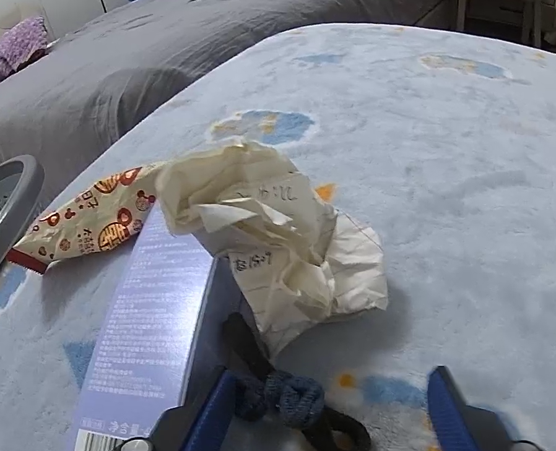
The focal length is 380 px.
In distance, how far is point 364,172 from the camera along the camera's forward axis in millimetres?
213

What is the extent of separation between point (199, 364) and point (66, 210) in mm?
145

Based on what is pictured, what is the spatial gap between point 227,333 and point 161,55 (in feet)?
1.365

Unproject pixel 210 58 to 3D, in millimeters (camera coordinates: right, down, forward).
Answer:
(-88, -209, 437)

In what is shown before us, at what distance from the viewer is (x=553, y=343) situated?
11.4 cm

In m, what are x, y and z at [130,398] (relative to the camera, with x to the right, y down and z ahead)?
(-0.049, 0.052, 0.106)

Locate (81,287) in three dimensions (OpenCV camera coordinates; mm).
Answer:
(-116, 31, 199)

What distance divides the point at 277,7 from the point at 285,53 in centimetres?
20.9

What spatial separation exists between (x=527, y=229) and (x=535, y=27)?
1.469m

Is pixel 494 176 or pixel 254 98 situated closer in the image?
pixel 494 176

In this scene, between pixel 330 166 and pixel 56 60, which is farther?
pixel 56 60

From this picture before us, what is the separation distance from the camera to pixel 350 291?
0.129 metres

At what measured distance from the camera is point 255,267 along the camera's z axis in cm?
12.3

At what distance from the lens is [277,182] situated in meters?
0.127

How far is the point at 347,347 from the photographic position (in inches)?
5.41

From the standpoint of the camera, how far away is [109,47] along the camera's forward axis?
594mm

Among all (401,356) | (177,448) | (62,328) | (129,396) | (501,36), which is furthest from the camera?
(501,36)

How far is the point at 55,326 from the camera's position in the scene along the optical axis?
0.182 metres

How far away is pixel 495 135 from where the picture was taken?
0.722 ft

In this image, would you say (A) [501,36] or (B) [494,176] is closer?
(B) [494,176]

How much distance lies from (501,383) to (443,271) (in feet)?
0.184

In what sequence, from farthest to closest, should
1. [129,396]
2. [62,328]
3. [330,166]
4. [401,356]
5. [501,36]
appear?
[501,36] → [330,166] → [62,328] → [401,356] → [129,396]

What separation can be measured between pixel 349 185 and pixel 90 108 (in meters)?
0.392
